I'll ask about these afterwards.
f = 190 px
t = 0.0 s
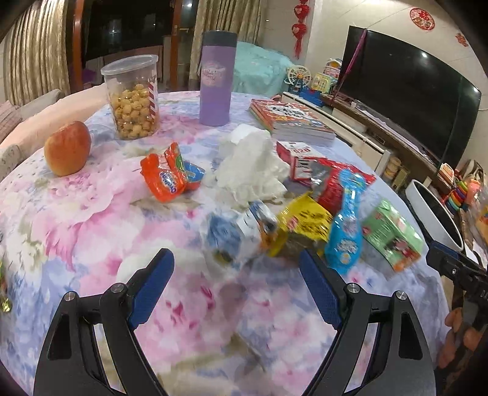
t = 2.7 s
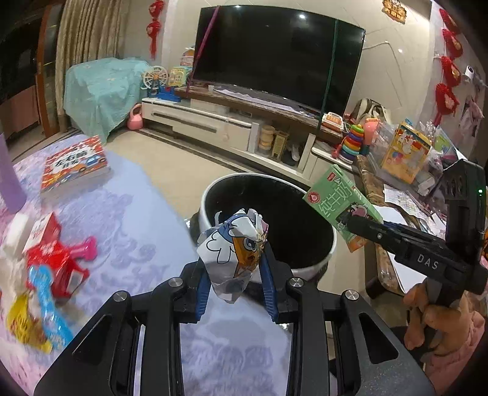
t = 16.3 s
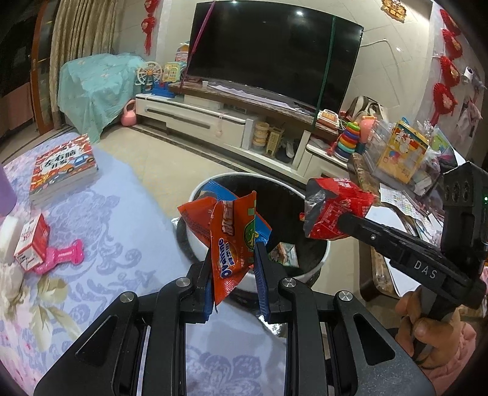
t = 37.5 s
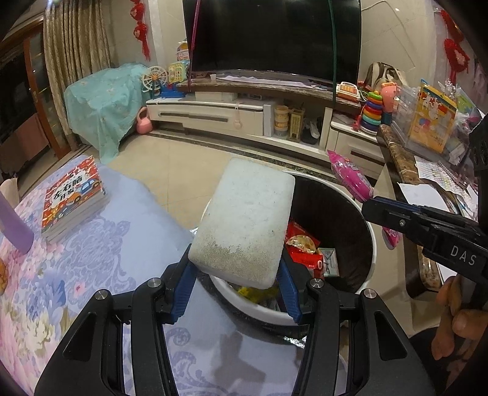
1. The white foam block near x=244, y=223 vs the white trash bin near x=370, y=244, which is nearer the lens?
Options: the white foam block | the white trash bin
the white foam block
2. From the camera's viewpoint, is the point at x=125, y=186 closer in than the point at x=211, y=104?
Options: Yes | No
Yes
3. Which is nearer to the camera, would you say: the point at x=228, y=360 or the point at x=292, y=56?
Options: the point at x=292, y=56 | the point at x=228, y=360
the point at x=228, y=360
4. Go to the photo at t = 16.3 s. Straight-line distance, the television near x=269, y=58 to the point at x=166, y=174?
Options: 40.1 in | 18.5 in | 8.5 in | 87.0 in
40.1 in
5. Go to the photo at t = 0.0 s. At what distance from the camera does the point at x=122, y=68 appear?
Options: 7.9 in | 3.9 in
7.9 in
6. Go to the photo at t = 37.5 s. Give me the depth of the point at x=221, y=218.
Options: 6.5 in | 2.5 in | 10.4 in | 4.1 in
4.1 in
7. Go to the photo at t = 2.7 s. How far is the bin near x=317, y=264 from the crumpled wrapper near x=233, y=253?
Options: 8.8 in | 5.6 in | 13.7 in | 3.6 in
5.6 in
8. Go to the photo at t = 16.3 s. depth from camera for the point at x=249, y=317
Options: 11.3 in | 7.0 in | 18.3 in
7.0 in
